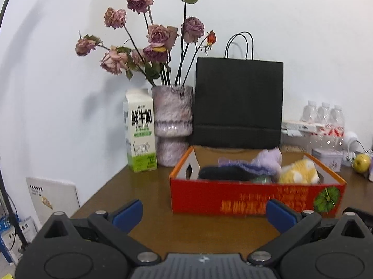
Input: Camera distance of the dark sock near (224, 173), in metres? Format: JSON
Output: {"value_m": 0.31}
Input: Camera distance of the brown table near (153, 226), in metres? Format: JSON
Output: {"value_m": 0.30}
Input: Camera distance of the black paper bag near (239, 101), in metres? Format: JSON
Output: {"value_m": 0.52}
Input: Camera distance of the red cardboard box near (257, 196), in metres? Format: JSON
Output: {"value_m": 0.30}
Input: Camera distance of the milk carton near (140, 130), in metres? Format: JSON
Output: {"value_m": 0.50}
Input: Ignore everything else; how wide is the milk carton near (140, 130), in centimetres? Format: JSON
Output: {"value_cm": 8}
